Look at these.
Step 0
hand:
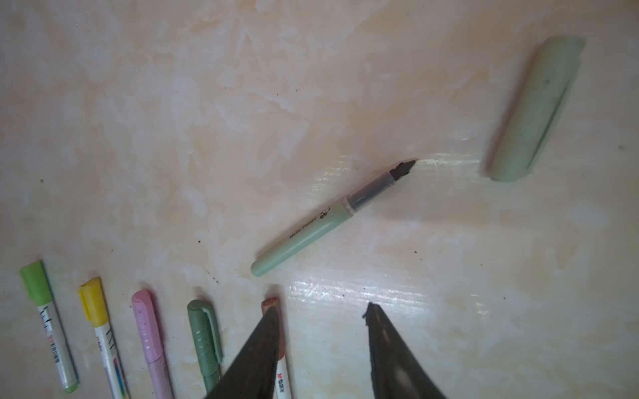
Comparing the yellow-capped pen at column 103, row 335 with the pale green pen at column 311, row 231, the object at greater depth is the yellow-capped pen.
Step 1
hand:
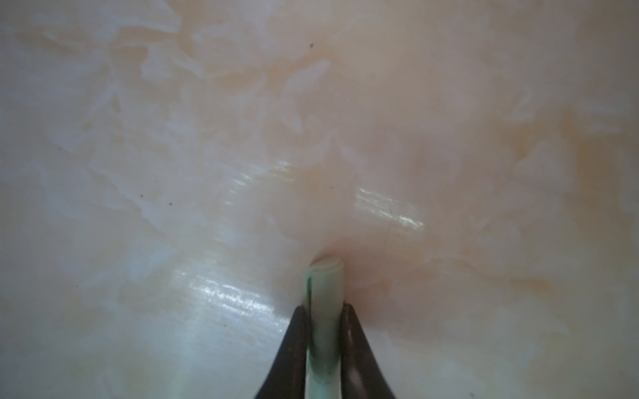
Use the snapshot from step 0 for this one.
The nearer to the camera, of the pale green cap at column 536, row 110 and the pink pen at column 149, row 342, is the pale green cap.
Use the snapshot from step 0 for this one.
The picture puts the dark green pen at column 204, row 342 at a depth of 17cm.
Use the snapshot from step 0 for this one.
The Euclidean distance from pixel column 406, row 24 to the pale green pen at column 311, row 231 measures 11cm.
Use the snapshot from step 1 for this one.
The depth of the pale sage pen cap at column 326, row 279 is 9cm.
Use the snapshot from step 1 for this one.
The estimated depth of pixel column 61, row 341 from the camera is 10cm.
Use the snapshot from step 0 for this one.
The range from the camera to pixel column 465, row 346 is 13cm.
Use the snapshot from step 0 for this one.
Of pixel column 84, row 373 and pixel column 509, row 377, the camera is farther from pixel column 84, row 373.
